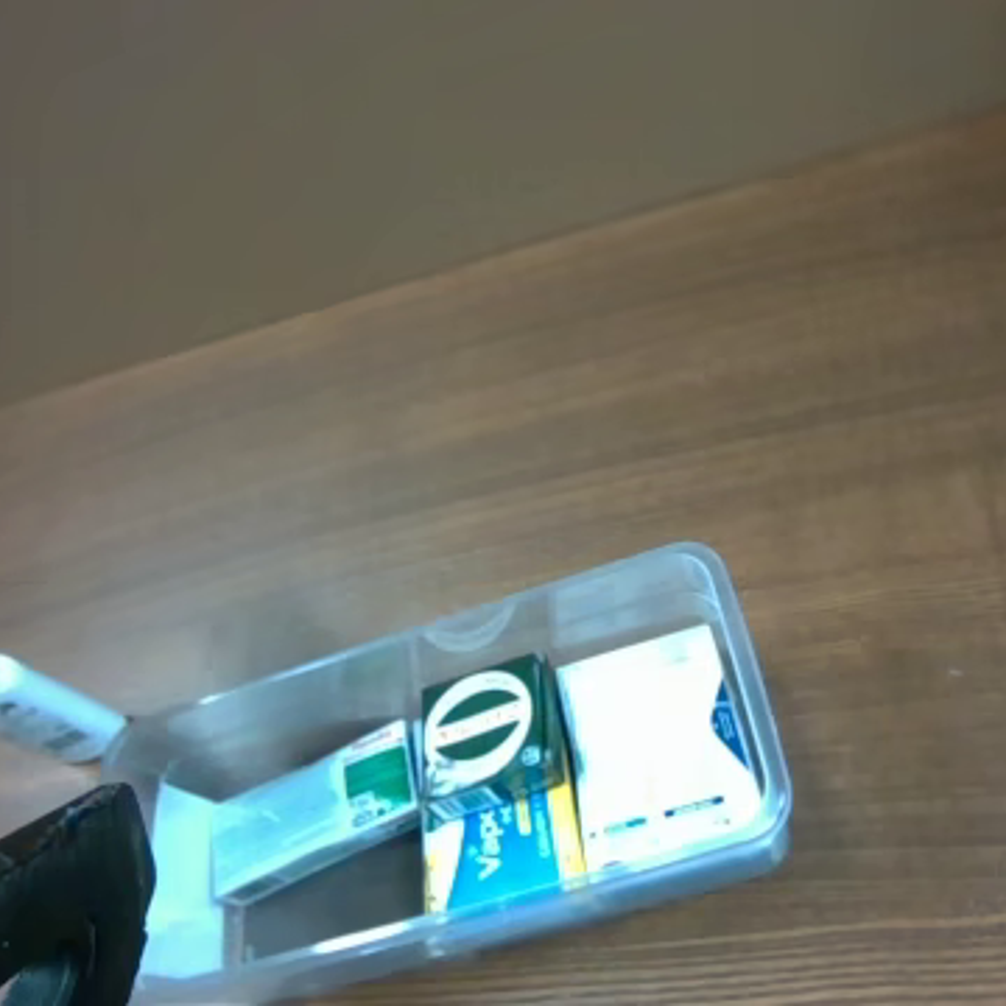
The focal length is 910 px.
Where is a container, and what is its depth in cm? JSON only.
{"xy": [370, 686], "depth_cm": 47.2}
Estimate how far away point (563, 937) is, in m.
0.423
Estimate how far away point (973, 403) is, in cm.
50.9
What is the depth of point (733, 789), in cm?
38.8
